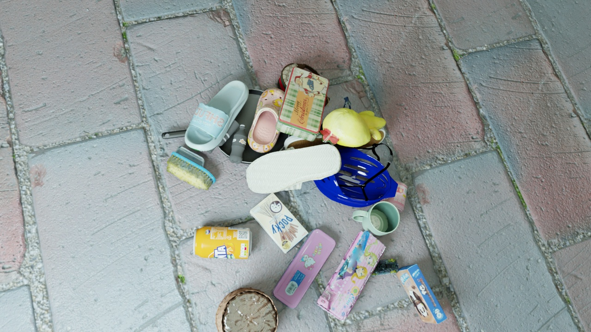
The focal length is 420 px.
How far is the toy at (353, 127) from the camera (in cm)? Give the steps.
Edge pixels: (321, 130), (382, 138)
Real size parallel to the image plane: about 16.2 cm
Apparent size = sqrt((382 - 321)^2 + (138 - 130)^2) = 62 px
Distance from the camera = focal length * real size / apparent size = 420 * 16.2 / 62 = 109.7 cm
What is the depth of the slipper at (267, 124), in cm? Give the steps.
Edge pixels: (277, 88), (258, 152)
Real size parallel to the image plane: about 18.4 cm
Apparent size = sqrt((277 - 258)^2 + (152 - 88)^2) = 67 px
Distance from the camera = focal length * real size / apparent size = 420 * 18.4 / 67 = 115.3 cm
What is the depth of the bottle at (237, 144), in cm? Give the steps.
Edge pixels: (243, 124), (234, 163)
Real size parallel to the image plane: about 10.8 cm
Apparent size = sqrt((243 - 234)^2 + (163 - 124)^2) = 40 px
Distance from the camera = focal length * real size / apparent size = 420 * 10.8 / 40 = 113.4 cm
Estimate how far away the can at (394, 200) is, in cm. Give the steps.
Edge pixels: (405, 184), (393, 204)
Real size parallel to the image plane: about 6.6 cm
Apparent size = sqrt((405 - 393)^2 + (204 - 184)^2) = 23 px
Distance from the camera = focal length * real size / apparent size = 420 * 6.6 / 23 = 120.5 cm
